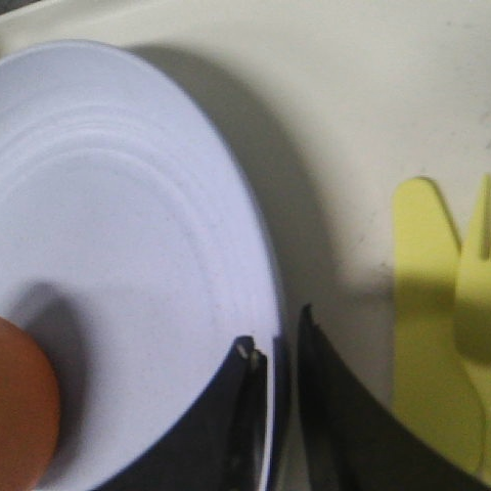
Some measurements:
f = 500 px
Work out how the tool tip must move in its own frame to touch the plate at pixel x=103, y=227.
(a) 2.4 inches right, then 0.4 inches up, then 2.7 inches forward (b) 2.4 inches left, then 0.4 inches up, then 2.7 inches forward
=> (b) 2.4 inches left, then 0.4 inches up, then 2.7 inches forward
